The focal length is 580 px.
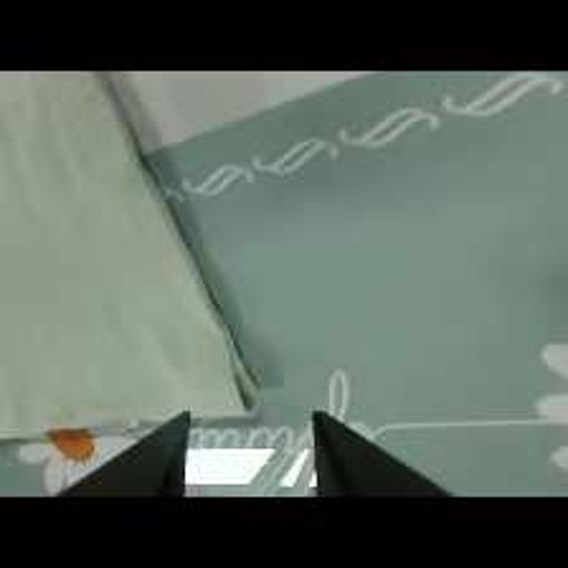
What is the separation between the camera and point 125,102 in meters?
0.244

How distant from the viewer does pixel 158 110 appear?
23.9 centimetres

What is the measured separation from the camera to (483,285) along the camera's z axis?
0.210 m

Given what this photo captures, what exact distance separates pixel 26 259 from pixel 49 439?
12.6 cm

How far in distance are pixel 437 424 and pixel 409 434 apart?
1.4cm

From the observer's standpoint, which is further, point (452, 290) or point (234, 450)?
point (234, 450)

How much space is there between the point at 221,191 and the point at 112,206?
0.194 ft

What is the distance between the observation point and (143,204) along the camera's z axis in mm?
263

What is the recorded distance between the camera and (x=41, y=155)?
0.907 ft

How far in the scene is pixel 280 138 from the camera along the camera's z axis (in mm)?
221

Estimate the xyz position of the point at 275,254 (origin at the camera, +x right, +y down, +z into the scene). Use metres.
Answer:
(0.012, -0.025, 0.243)

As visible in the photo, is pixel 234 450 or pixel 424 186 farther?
pixel 234 450

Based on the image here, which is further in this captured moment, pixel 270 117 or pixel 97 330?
pixel 97 330

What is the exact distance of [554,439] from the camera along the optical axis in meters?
0.221

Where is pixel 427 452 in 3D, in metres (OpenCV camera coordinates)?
(0.077, 0.059, 0.249)

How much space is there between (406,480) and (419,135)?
120mm

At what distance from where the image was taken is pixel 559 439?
22.0cm

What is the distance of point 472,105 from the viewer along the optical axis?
0.189 m

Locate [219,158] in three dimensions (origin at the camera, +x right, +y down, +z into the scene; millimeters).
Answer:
(-11, -64, 236)

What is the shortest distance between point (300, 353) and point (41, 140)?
15.6 cm

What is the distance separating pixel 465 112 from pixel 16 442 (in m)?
0.340
